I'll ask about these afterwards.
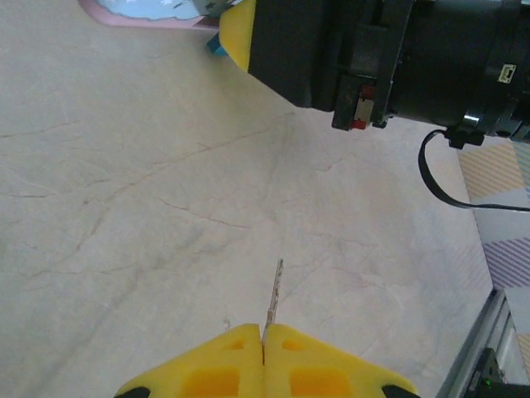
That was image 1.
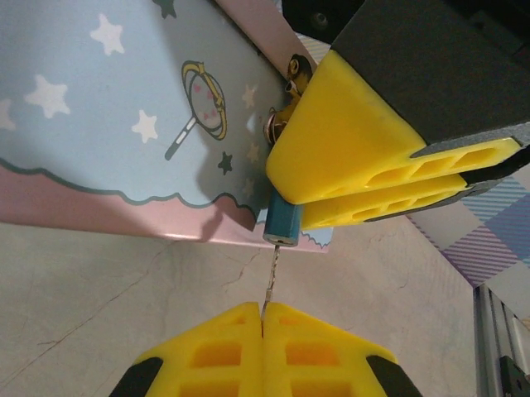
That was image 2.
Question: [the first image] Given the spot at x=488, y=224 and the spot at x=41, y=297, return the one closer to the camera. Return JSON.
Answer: {"answer": "spot at x=41, y=297"}

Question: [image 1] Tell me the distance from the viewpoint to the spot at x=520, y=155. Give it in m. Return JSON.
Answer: {"answer_m": 0.652}

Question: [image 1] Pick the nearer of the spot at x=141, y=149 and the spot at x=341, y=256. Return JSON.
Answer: {"answer": "spot at x=141, y=149"}

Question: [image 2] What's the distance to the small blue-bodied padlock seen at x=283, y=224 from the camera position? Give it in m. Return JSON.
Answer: {"answer_m": 0.097}

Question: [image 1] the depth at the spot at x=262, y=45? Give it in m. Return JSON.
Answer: {"answer_m": 0.180}

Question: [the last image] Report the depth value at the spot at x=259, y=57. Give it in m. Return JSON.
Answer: {"answer_m": 0.097}

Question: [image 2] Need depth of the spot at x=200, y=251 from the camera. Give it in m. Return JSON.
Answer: {"answer_m": 0.236}

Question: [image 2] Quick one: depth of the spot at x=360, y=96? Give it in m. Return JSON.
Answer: {"answer_m": 0.080}

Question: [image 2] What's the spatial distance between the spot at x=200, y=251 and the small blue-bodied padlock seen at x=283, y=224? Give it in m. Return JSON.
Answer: {"answer_m": 0.150}

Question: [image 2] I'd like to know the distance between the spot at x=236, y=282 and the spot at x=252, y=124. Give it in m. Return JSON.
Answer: {"answer_m": 0.160}

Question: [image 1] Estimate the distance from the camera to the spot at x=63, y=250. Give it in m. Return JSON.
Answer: {"answer_m": 0.138}

